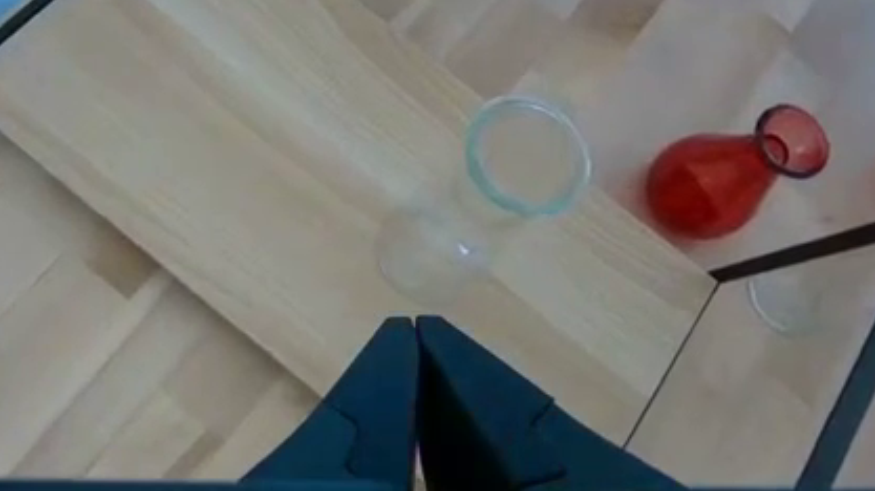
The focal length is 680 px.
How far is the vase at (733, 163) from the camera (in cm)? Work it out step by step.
True size: about 5.1 cm
Edges: (719, 135), (757, 210)
Size in pixels = sqrt((757 - 719)^2 + (210 - 135)^2) = 84 px
Depth = focal length * true size / size in pixels = 680 * 5.1 / 84 = 41.3 cm
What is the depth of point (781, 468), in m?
0.42
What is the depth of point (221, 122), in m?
0.38
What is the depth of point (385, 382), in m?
0.08
